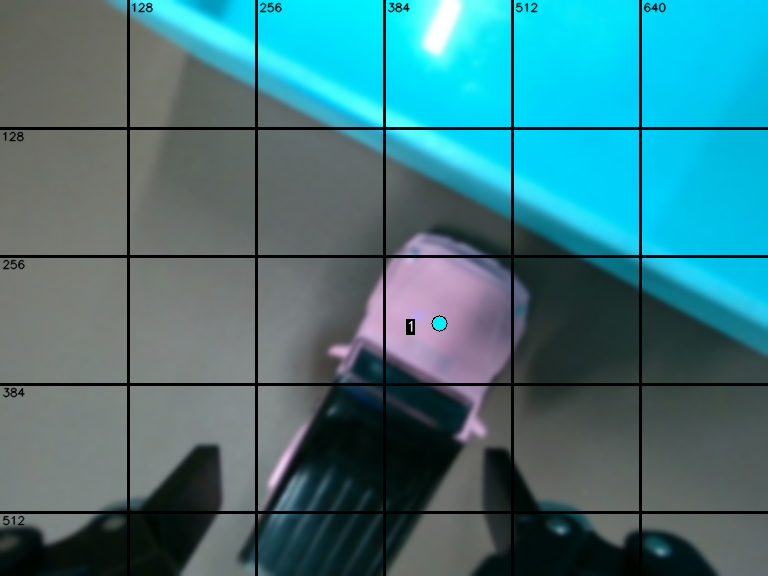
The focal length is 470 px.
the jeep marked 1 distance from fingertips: 67mm
